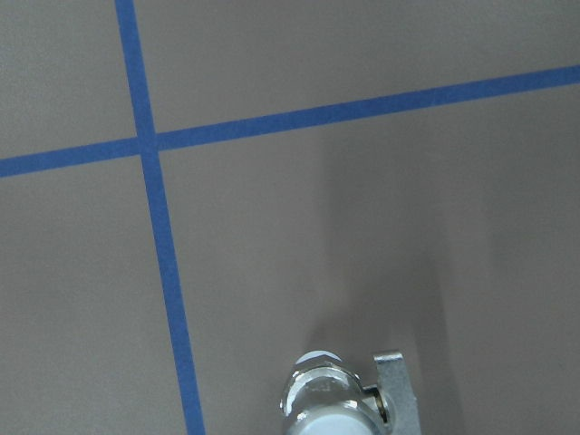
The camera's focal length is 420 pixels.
A string stretched from pixel (194, 282) to pixel (232, 263) would measure 2.4 centimetres.
From where the picture was taken, pixel (449, 412) is about 24.1 centimetres away.
From the viewpoint of this photo, pixel (435, 281) is 23.9 centimetres away.
